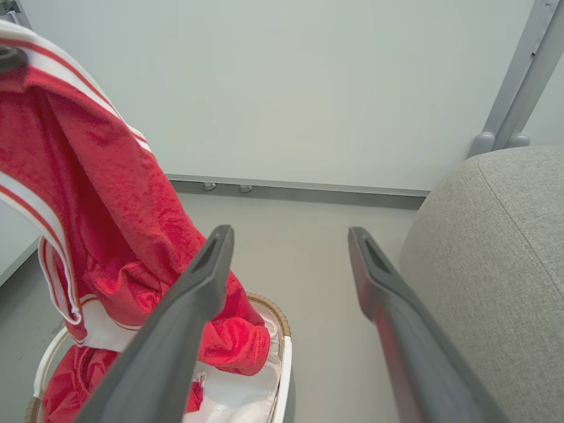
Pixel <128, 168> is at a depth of 194 mm.
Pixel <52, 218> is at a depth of 179 mm.
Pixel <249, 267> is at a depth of 642 mm.
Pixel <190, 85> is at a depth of 613 mm.
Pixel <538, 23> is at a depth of 456 mm.
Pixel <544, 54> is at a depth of 482 mm.
